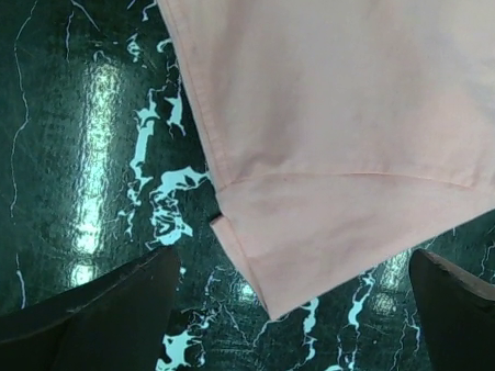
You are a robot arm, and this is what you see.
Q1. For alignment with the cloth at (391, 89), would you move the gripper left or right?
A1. right

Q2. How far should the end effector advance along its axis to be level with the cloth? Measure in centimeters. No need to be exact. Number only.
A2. 14

